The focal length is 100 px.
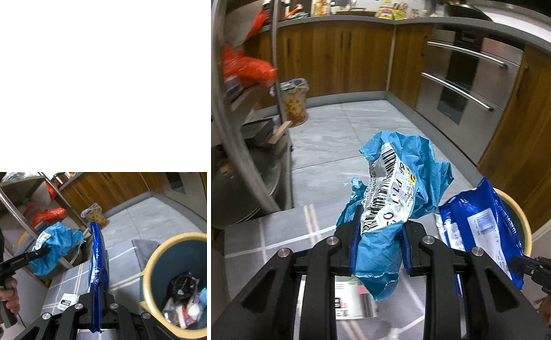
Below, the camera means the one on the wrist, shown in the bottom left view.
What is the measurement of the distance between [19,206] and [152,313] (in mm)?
1225

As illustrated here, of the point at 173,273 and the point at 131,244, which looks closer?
the point at 173,273

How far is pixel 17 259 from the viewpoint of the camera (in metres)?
0.141

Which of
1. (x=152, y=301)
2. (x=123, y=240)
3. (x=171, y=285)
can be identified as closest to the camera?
(x=152, y=301)

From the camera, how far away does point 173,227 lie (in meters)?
0.620

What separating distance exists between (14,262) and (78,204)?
1424 mm

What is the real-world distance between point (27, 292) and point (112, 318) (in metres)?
0.791

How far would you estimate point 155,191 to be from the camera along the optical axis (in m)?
0.938

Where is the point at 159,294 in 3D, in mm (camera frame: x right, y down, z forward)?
(171, 114, 267)

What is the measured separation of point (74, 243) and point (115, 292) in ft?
0.569

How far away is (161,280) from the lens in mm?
272

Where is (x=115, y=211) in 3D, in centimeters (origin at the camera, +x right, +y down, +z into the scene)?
(18.3, -63.3, 139.5)

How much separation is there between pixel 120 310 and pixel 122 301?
0.636 feet

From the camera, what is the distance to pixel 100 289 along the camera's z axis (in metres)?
0.103

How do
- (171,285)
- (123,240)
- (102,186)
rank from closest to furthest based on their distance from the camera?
(171,285) → (123,240) → (102,186)

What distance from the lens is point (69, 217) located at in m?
1.437

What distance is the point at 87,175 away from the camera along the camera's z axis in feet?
3.433

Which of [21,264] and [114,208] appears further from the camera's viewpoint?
[114,208]

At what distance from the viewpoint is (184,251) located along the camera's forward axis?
241 mm

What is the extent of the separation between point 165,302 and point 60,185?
1.799 meters

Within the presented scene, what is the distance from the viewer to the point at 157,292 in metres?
0.257

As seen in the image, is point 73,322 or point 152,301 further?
point 152,301

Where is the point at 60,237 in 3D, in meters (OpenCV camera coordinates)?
(-0.096, -0.043, 0.219)
